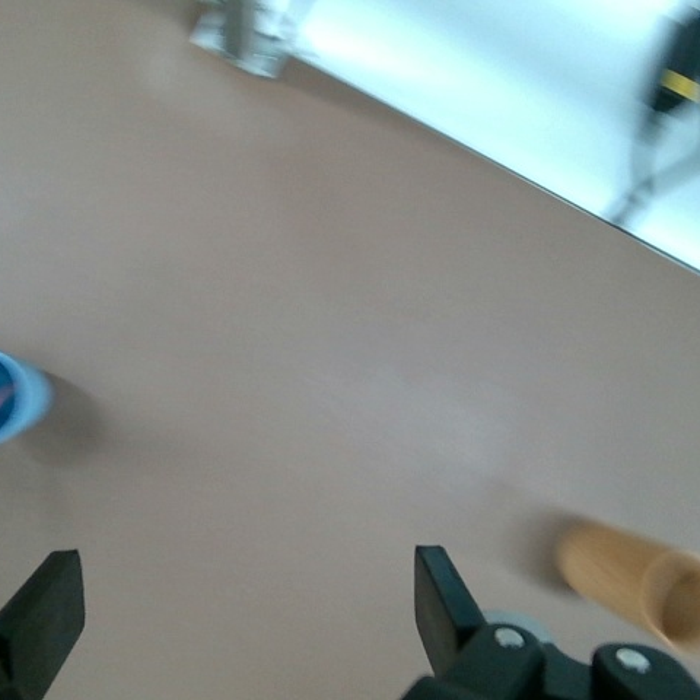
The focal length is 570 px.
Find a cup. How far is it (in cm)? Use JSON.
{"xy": [664, 589], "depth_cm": 54.4}
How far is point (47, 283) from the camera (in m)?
0.55
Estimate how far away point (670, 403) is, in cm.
62.0
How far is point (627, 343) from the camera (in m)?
0.62
